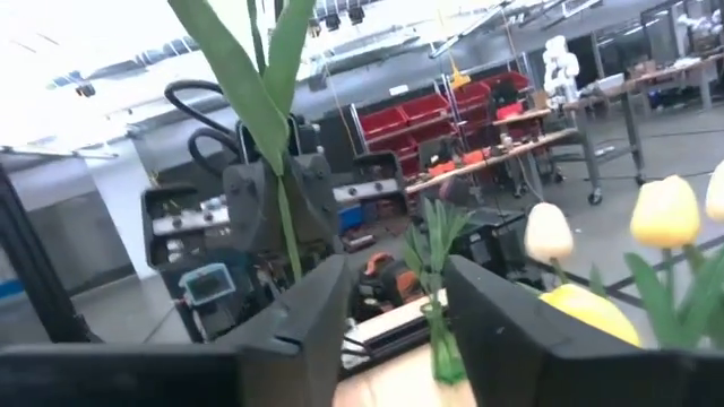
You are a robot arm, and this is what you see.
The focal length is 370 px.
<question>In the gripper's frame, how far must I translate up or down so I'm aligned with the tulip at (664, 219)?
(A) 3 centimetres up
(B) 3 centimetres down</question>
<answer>B</answer>
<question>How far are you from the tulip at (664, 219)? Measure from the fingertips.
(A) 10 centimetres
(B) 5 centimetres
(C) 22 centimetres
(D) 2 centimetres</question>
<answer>C</answer>
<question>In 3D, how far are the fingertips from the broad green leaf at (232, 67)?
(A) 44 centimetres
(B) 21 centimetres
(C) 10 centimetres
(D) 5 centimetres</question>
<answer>C</answer>
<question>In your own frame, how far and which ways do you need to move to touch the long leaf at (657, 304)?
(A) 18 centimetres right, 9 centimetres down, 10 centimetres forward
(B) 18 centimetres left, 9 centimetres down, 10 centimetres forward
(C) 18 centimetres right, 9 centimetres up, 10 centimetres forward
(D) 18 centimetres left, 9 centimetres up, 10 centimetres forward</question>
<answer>A</answer>
